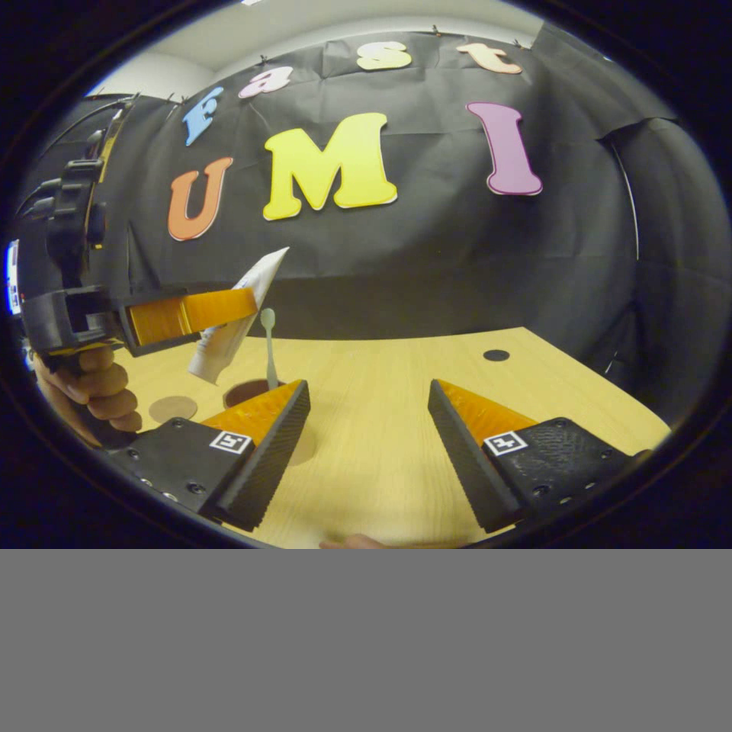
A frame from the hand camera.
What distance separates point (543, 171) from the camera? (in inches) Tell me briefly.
Point (543, 171) lies at roughly 16.5 inches from the camera.
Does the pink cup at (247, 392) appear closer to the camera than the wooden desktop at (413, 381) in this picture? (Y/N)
Y
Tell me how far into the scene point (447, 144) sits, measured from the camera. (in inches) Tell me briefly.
The camera is separated from point (447, 144) by 18.8 inches.
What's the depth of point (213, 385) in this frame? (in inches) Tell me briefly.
The photo places point (213, 385) at a depth of 13.4 inches.
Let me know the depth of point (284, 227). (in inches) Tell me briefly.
The distance between the lens and point (284, 227) is 22.9 inches.
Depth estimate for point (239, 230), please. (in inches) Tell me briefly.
By my estimate, point (239, 230) is 23.9 inches from the camera.
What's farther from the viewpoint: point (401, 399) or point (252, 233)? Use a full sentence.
As for point (401, 399) and point (252, 233), the farther away is point (252, 233).
